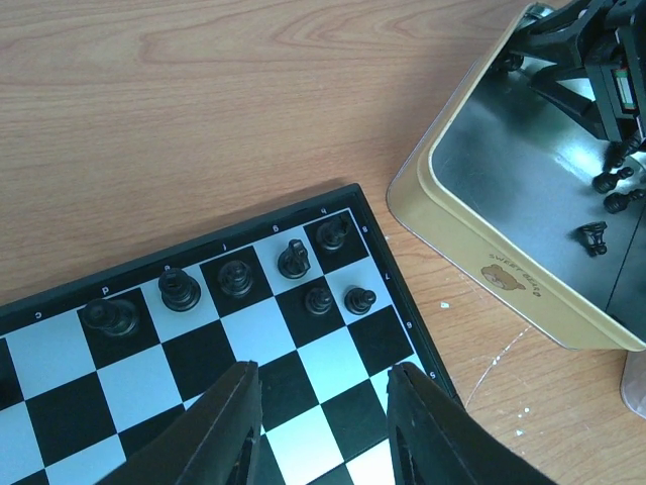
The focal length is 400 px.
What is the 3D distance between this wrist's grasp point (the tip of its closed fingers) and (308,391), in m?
0.125

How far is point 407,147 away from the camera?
288 millimetres

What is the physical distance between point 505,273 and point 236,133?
191 millimetres

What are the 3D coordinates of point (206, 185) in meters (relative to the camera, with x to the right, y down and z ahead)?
(-0.071, -0.036, 0.246)

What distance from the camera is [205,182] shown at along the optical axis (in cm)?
24.6

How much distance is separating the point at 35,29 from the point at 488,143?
0.320 metres

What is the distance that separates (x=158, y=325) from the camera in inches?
7.99

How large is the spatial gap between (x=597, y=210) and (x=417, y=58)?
18.8 cm

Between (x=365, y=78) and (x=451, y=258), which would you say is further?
(x=365, y=78)

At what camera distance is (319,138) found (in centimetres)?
27.3

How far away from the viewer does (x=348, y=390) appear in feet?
0.712

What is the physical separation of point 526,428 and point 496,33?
0.315 m

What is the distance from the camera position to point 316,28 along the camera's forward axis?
0.973ft

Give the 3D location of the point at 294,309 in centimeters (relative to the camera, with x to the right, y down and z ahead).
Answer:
(-1.4, 3.7, 22.2)

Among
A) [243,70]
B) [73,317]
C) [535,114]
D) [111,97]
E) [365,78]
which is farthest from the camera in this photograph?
[535,114]

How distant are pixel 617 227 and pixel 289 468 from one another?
0.999 ft

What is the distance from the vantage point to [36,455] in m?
0.177

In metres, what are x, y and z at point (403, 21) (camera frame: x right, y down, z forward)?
(0.068, -0.180, 0.318)

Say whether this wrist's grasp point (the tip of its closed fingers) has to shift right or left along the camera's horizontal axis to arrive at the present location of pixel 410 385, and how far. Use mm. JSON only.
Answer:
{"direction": "right", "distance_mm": 17}

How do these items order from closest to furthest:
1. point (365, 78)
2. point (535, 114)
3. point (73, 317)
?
point (73, 317) < point (365, 78) < point (535, 114)

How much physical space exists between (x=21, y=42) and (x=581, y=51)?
33.3cm

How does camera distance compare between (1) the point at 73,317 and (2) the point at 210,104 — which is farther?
(2) the point at 210,104

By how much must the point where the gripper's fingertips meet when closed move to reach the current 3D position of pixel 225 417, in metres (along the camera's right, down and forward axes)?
(-0.018, -0.004, -0.026)

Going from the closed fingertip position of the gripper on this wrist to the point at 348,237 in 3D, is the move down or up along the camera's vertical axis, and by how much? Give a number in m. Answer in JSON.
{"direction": "up", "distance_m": 0.038}

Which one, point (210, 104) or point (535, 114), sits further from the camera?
point (535, 114)

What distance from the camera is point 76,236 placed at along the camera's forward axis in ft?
0.724

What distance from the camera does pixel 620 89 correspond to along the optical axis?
0.218 m
